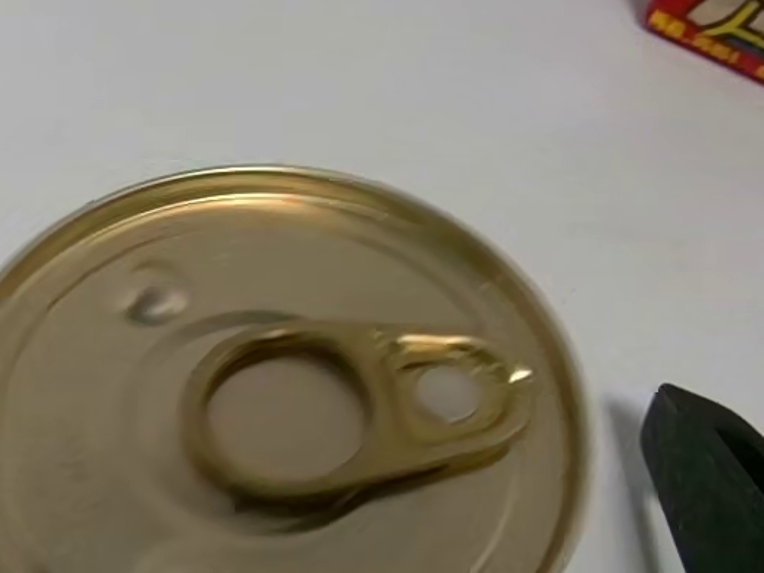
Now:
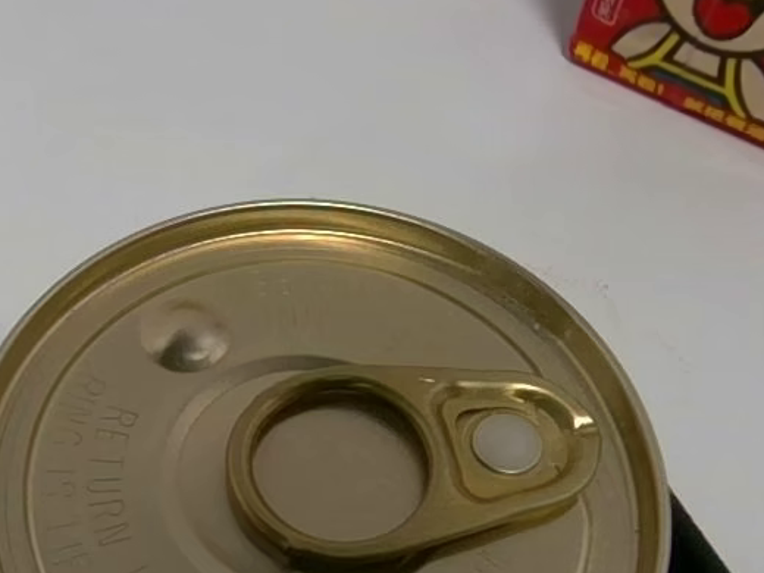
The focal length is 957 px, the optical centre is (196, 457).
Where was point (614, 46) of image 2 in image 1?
[690, 14]
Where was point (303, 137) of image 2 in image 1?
[384, 93]
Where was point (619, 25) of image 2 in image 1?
out of view
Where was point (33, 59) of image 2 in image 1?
[119, 12]
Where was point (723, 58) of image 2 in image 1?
out of view
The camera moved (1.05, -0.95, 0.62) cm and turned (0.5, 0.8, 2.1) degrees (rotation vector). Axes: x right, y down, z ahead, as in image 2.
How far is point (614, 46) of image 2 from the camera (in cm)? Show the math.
In image 1: (690, 14)
Lens distortion: small
With the camera's turn undone = (690, 14) rotated by (-0.5, -0.8, -2.1) degrees = (655, 10)
Shift in x = 655 - 614 = 41 px
Pixels from centre = 655 - 196 = 459 px
Depth = (focal length · move right - pixels from centre · move ahead) / shift = (957 · 1.05 - 459 · 0.62) / 41 = (1004.85 - 284.58) / 41 = 720.27 / 41 = 17.6 cm
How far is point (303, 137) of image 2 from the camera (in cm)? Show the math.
In image 1: (384, 93)
Lens distortion: small
With the camera's turn undone = (384, 93) rotated by (-0.5, -0.8, -2.1) degrees = (356, 97)
Shift in x = 356 - 303 = 53 px
Pixels from centre = 356 - 196 = 160 px
Depth = (focal length · move right - pixels from centre · move ahead) / shift = (957 · 1.05 - 160 · 0.62) / 53 = (1004.85 - 99.2) / 53 = 905.65 / 53 = 17.1 cm
